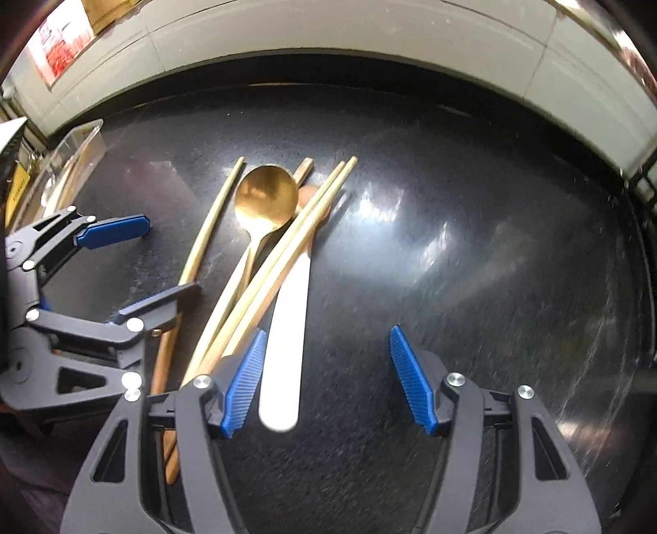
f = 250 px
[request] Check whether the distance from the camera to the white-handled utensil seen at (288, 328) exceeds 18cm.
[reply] no
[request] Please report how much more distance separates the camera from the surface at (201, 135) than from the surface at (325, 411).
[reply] It's 7.9cm farther away.
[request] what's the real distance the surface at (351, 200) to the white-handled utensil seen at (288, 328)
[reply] Estimated: 8.7cm.
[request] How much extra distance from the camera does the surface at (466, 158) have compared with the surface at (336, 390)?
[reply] The surface at (466, 158) sits 5.1cm further back.
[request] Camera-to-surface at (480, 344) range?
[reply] Its depth is about 12.0cm.
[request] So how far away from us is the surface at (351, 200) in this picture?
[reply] It's about 15.5cm away.
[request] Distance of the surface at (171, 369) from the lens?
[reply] Roughly 12.0cm from the viewpoint.
